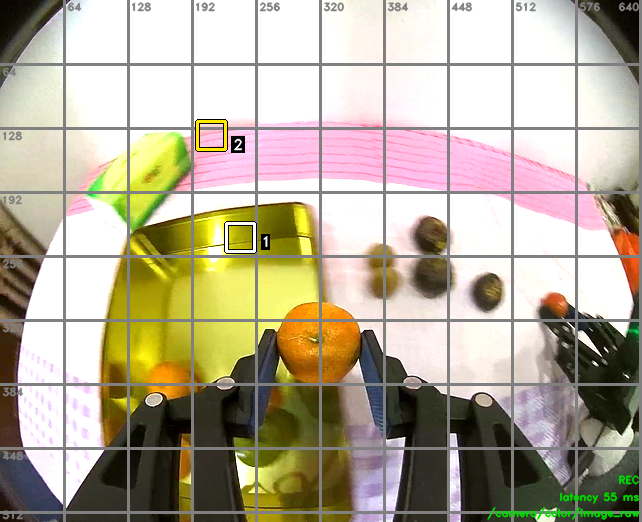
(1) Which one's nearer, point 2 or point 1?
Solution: point 1
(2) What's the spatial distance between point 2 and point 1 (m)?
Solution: 0.241 m
